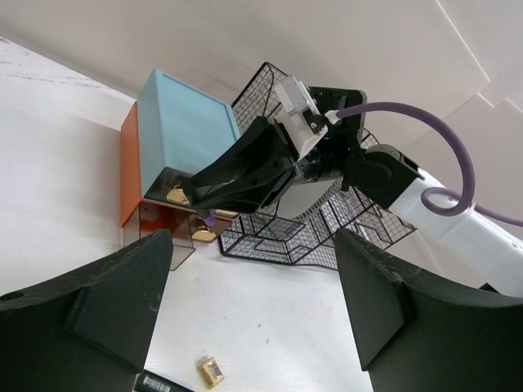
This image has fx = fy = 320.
How far off is the barcode @ <216, 373> from whoever took this picture? Roughly is fine. Tell me briefly. Answer: It's 17 in away.
distance left right from fingers to the barcode @ <216, 373>? Roughly is fine. Tell me briefly. Answer: 2 in left, approximately.
how much left or right till im lined up with the teal box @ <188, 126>
Roughly is fine. Tell me briefly. Answer: Probably 4 in left.
How far to go forward till I'm level with the teal box? Roughly is fine. Tell me briefly. Answer: Around 12 in to go.
